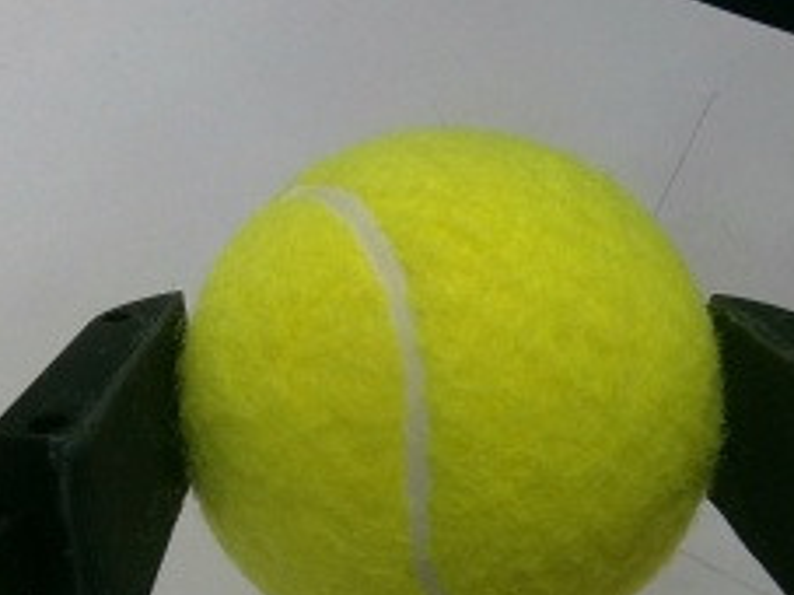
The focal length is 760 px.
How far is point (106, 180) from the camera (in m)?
0.227
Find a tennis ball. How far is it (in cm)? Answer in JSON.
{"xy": [449, 369], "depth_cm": 7.6}
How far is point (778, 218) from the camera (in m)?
0.254
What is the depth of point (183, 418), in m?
0.098
